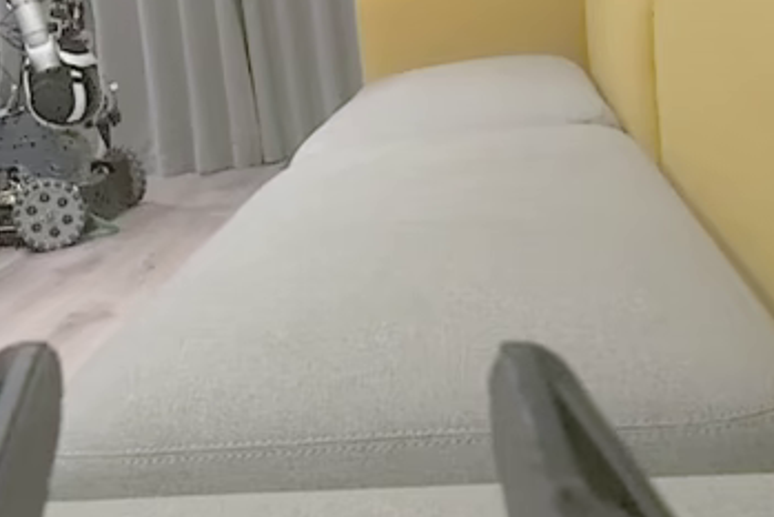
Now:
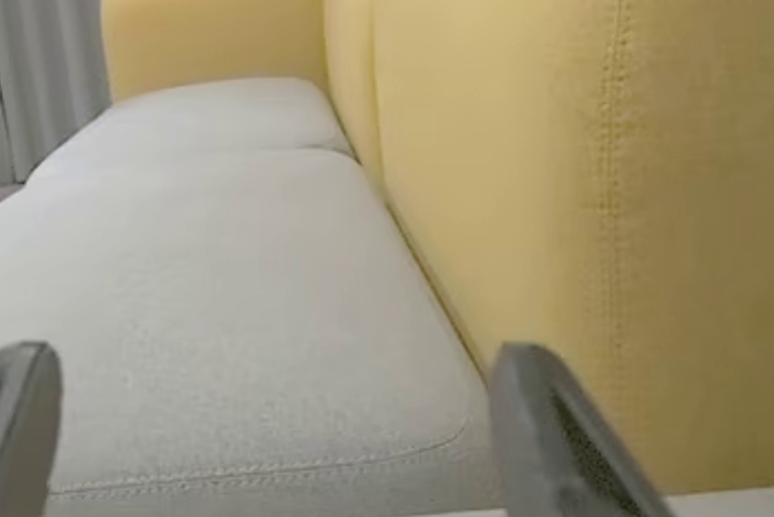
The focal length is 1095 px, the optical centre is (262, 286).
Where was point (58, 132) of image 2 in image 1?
[309, 113]
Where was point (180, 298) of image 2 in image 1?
[479, 264]
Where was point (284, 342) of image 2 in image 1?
[594, 308]
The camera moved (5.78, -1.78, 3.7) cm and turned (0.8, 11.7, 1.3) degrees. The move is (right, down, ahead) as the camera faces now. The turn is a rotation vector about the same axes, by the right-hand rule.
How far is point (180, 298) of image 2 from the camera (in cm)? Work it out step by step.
In image 1: (479, 264)
Lens distortion: small
Corrected for the turn = (479, 264) rotated by (-0.8, -11.7, -1.3) degrees = (252, 277)
Parallax in x = 252 − 180 = 72 px
Pixels from centre = 252 − 262 = -10 px
Depth = (focal length × move right − pixels from centre × move ahead) ÷ parallax = (1095 × 5.78 − (-10) × 3.7) ÷ 72 = (6329.1 − (-37)) ÷ 72 = 6366.1 ÷ 72 = 88.4 cm
